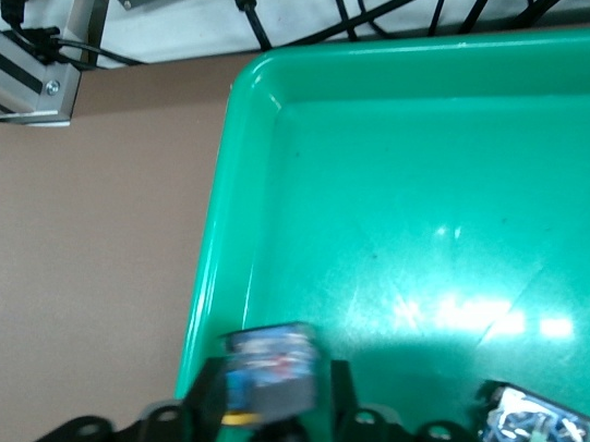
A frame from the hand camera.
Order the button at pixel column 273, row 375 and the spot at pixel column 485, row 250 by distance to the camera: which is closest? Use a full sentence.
In the comparison between the button at pixel column 273, row 375 and the spot at pixel column 485, row 250, the closer to the camera is the button at pixel column 273, row 375.
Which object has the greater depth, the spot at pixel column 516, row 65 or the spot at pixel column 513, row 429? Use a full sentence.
Between the spot at pixel column 513, row 429 and the spot at pixel column 516, row 65, the one that lies farther from the camera is the spot at pixel column 516, row 65.
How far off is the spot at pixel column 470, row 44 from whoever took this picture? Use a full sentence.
The spot at pixel column 470, row 44 appears at a camera distance of 8 inches.
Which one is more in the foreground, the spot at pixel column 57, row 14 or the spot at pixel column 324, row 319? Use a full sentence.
Comparing the spot at pixel column 57, row 14 with the spot at pixel column 324, row 319, the nearer to the camera is the spot at pixel column 324, row 319.
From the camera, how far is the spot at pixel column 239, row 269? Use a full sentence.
From where the picture was taken, the spot at pixel column 239, row 269 is about 9 inches away.
